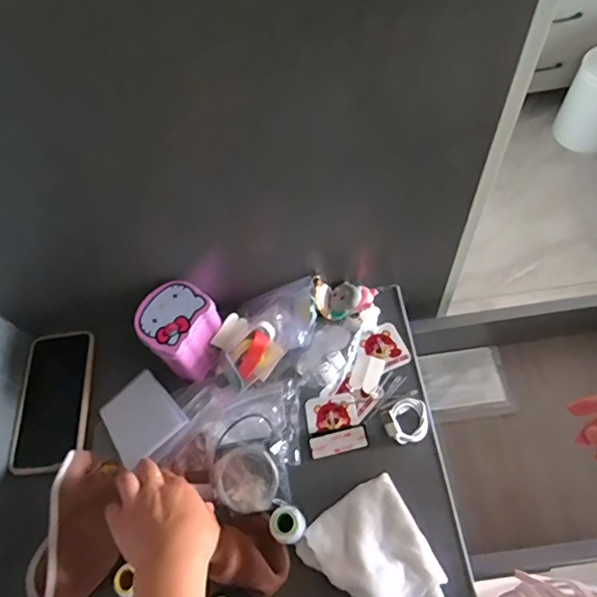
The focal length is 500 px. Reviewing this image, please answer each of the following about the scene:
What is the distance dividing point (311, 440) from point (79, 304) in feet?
1.08

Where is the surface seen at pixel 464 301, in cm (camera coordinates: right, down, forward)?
(45.4, 0.7, 136.0)

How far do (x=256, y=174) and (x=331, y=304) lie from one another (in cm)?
17.6

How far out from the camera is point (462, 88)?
0.39 m

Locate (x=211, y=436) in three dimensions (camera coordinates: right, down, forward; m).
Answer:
(-0.093, 0.147, 0.530)

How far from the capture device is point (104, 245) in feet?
2.03

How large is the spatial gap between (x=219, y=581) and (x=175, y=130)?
1.561 feet

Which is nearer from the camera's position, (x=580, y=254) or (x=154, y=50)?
(x=154, y=50)

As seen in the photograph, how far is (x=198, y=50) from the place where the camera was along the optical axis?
509 mm

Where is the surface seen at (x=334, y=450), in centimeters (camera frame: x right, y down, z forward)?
(3.8, 16.0, 52.4)

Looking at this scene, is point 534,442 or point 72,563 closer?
point 72,563

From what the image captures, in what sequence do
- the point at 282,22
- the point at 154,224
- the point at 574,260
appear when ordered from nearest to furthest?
1. the point at 282,22
2. the point at 154,224
3. the point at 574,260

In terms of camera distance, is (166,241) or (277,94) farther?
(166,241)

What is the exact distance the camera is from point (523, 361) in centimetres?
68.6

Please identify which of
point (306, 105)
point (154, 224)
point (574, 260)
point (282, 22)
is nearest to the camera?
point (282, 22)

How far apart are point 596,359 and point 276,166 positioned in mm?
494

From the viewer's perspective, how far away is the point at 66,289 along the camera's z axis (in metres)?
0.61

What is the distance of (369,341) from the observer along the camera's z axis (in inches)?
22.88

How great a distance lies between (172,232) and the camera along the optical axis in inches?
24.63

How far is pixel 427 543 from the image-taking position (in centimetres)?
47.0

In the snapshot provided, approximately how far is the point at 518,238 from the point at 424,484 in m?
1.10

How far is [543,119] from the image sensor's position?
1.42 m

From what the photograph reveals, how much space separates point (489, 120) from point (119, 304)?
47.0 cm
